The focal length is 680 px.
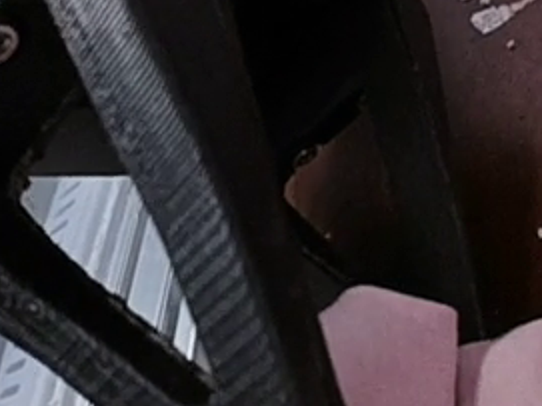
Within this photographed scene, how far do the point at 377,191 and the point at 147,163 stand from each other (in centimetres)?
10.2

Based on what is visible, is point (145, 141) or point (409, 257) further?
point (409, 257)

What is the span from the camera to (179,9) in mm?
69

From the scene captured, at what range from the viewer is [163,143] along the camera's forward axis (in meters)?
0.067

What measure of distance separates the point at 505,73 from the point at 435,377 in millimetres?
83

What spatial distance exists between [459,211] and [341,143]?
0.226 feet

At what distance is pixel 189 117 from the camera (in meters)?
0.066

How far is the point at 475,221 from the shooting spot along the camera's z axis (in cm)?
13.5

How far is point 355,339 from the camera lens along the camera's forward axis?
97mm

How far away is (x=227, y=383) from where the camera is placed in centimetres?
7.2

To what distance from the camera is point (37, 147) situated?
3.50 inches

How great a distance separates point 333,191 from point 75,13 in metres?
0.117

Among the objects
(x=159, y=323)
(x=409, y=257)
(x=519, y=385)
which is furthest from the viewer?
(x=159, y=323)

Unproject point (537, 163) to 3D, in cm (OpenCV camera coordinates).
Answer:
(5.4, -0.9, 13.1)

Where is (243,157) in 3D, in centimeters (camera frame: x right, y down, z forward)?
(-0.3, -0.5, 7.0)

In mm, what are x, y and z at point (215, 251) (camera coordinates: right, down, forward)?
(-6, 5, 69)

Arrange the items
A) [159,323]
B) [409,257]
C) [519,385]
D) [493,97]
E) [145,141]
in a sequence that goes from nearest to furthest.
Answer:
[145,141]
[519,385]
[409,257]
[493,97]
[159,323]

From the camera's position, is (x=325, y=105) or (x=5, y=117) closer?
(x=5, y=117)

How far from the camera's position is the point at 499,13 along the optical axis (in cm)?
16.4

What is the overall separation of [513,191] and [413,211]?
2.4cm

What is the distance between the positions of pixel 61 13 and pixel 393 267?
9.8 centimetres

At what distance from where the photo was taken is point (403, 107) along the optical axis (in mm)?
126
